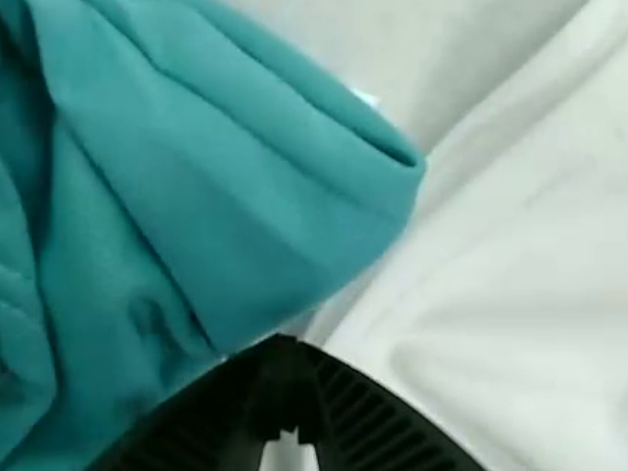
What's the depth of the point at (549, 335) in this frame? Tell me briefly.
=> Around 151 mm.
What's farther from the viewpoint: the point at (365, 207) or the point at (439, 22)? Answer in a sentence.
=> The point at (439, 22) is further away.
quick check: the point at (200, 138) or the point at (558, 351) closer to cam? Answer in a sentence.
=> The nearer one is the point at (200, 138).
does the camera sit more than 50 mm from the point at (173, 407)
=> Yes
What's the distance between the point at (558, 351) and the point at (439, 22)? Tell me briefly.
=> About 80 mm apart.
